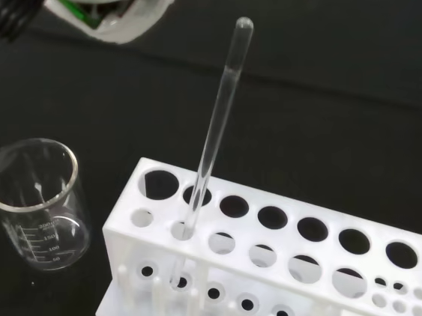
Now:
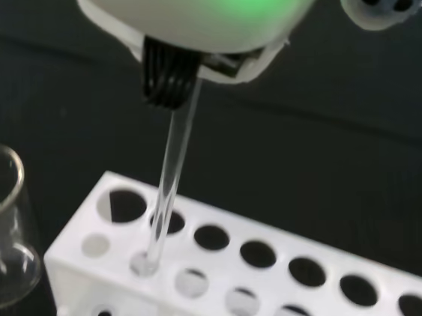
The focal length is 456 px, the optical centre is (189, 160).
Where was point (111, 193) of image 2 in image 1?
[145, 175]
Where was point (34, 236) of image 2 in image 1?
[85, 213]
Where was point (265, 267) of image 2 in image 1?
[279, 227]
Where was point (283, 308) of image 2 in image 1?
[295, 257]
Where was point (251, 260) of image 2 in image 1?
[267, 222]
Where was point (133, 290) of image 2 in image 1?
[176, 250]
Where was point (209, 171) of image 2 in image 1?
[223, 146]
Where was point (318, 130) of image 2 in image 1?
[317, 103]
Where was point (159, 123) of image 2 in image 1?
[175, 104]
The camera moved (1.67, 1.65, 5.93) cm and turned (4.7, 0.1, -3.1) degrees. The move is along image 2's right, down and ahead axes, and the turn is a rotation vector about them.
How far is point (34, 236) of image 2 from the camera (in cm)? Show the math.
In image 1: (85, 213)
Lens distortion: small
Without the rotation = (85, 213) rotated by (-4.7, -0.1, 3.1) degrees = (79, 246)
Disparity in x = 79 - 34 = 45 px
Pixels from centre = 79 - 189 = -110 px
Depth = (focal length * move right - pixels from centre * move ahead) / disparity = (456 * 1.67 - (-110) * 5.93) / 45 = (761.52 - (-652.3)) / 45 = 1413.82 / 45 = 31.4 cm
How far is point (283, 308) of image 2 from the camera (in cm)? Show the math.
In image 1: (295, 257)
Lens distortion: small
Without the rotation = (295, 257) rotated by (-4.7, -0.1, 3.1) degrees = (290, 303)
Disparity in x = 290 - 283 = 7 px, too small to triangulate
Depth by eye: about 33.0 cm
